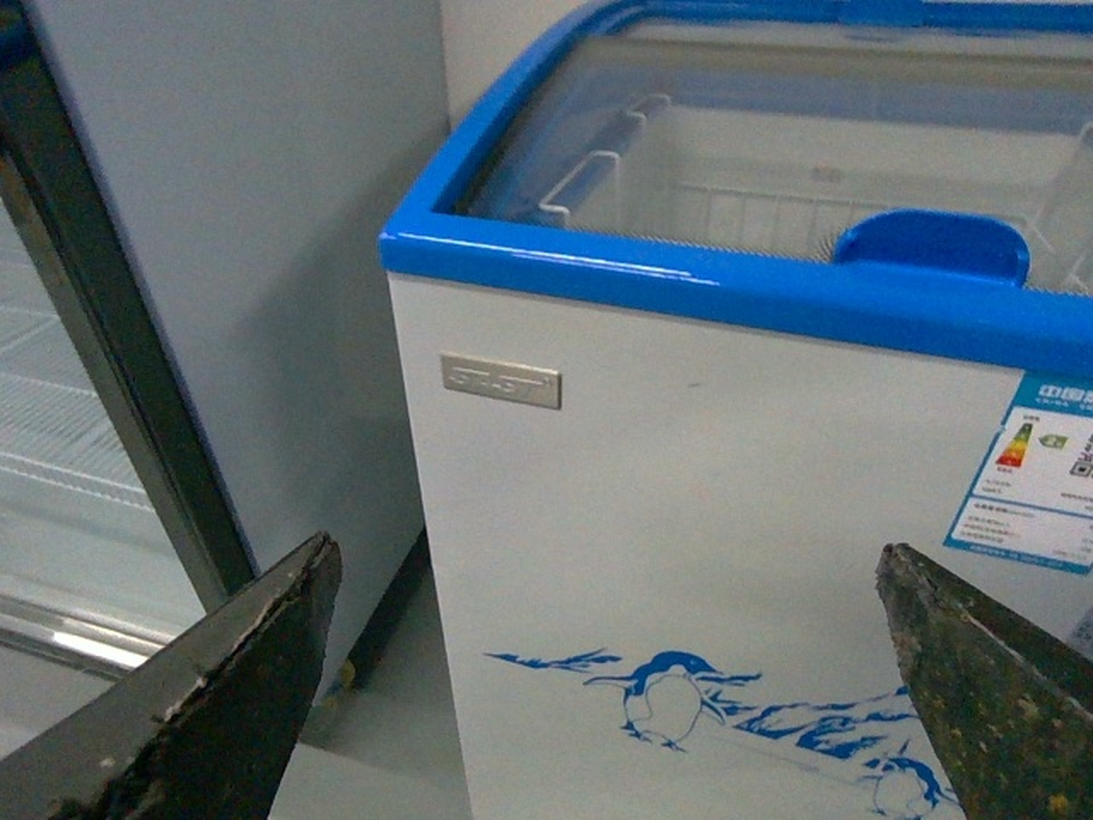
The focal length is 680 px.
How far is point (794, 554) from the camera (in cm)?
38.0
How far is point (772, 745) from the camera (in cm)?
49.2
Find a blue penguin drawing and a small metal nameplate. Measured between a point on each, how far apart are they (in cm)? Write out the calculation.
Blue penguin drawing: pixel (675, 692), depth ≈ 49.2 cm
Small metal nameplate: pixel (499, 381), depth ≈ 38.1 cm
Gap across the image ≈ 25.0 cm
Depth gap = 49.2 - 38.1 = 11.1 cm
Straight-line distance = sqrt(gap across the image^2 + depth gap^2) = sqrt(25.0^2 + 11.1^2) = 27.4 cm
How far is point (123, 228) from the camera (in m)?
0.455
